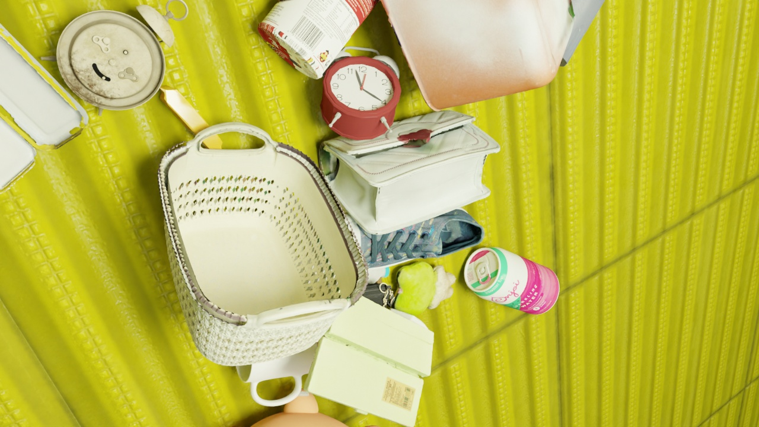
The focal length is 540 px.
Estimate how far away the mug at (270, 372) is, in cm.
73.2
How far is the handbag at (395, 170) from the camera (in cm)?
70.1
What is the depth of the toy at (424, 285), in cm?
85.8
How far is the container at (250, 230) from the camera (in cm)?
57.8
